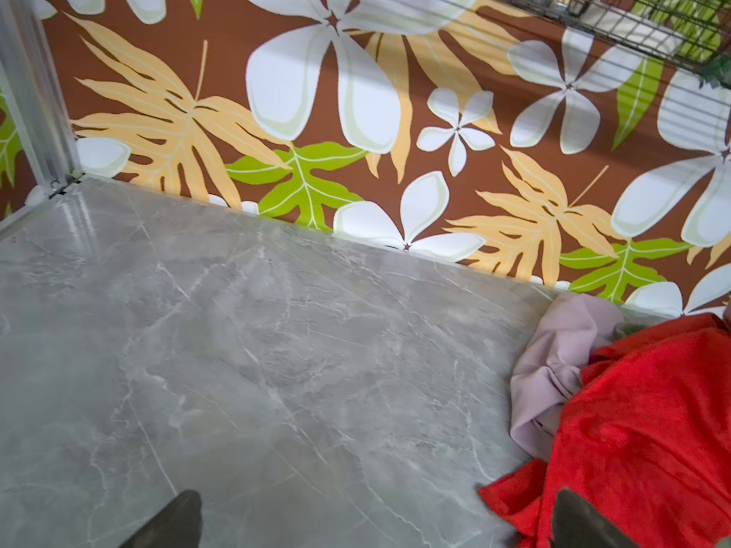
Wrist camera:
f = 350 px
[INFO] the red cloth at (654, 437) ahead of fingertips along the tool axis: 13.1cm
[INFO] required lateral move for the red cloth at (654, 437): right
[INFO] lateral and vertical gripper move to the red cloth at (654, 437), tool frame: right 20.8cm; down 10.7cm
